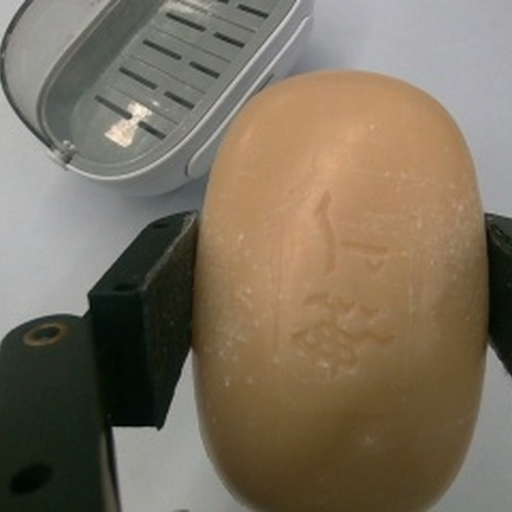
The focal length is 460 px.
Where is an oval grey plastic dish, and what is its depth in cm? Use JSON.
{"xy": [133, 73], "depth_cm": 20.0}
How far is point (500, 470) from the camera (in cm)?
18.3
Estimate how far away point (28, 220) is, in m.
0.219
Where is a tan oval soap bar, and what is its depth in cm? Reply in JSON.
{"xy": [340, 278], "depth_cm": 8.0}
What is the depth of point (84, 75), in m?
0.200
